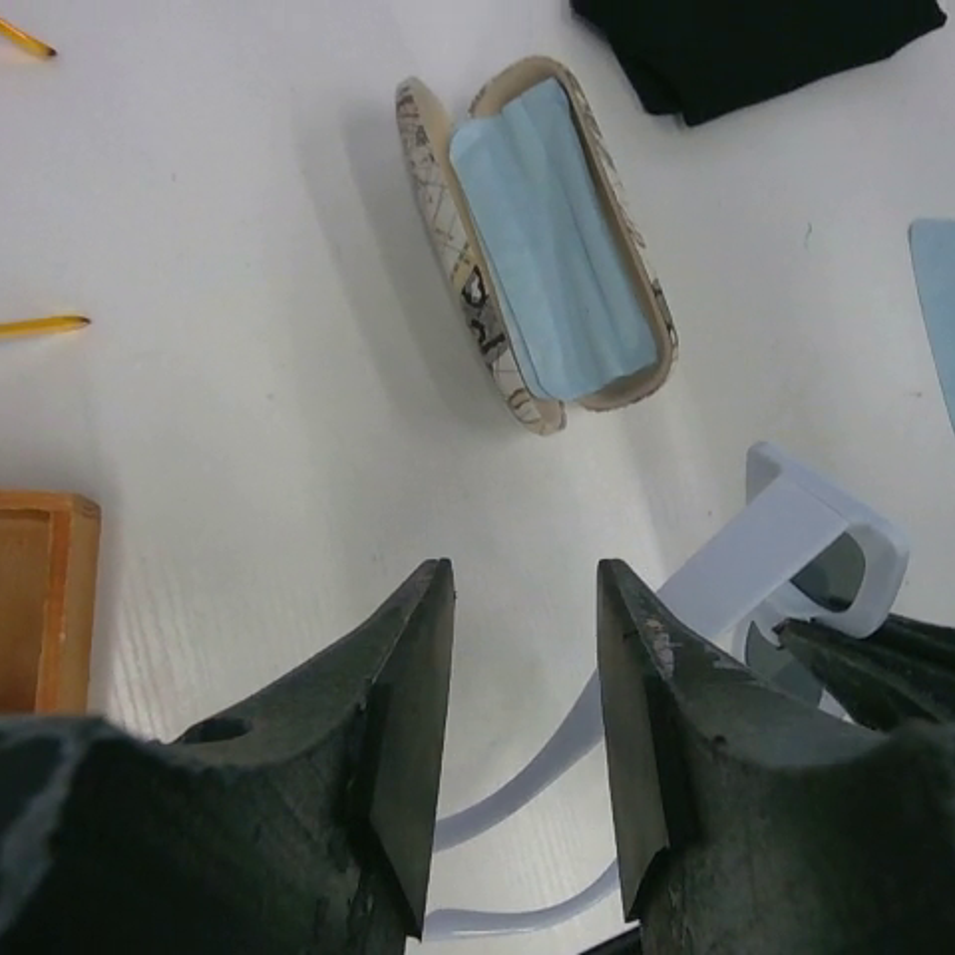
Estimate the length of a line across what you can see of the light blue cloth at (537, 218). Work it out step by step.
Real span ≈ 13.4 cm
Edge pixels: (500, 114), (600, 389)
Span in the image = √((600 - 500)² + (389 - 114)²) = 293 px
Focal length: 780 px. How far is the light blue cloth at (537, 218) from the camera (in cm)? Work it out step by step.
Distance = focal length · real span / span in the image = 780 · 13.4 / 293 = 35.7 cm
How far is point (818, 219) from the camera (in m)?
0.435
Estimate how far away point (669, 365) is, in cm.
33.4
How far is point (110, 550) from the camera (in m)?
0.296
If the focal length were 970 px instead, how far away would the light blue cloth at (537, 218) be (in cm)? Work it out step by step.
Distance = focal length · real span / span in the image = 970 · 13.4 / 293 = 44.4 cm
